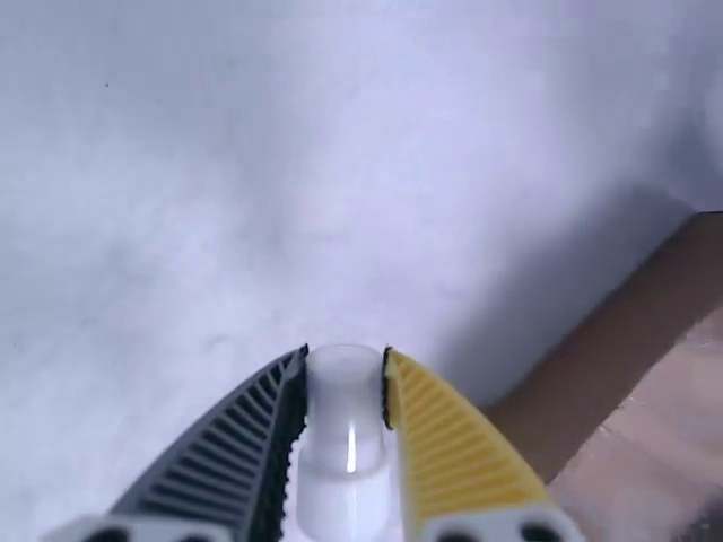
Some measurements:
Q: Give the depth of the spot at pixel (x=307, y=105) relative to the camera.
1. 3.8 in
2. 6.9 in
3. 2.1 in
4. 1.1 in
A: 2. 6.9 in
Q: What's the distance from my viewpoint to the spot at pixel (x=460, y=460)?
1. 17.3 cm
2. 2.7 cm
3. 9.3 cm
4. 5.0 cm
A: 3. 9.3 cm
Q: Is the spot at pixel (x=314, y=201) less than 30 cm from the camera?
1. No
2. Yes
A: 2. Yes
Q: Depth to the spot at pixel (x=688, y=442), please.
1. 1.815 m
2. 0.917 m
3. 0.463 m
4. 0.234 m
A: 4. 0.234 m
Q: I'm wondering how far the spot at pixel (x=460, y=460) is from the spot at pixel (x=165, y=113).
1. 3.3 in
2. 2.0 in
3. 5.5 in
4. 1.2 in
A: 3. 5.5 in
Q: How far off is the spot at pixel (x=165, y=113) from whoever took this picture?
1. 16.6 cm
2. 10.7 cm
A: 1. 16.6 cm
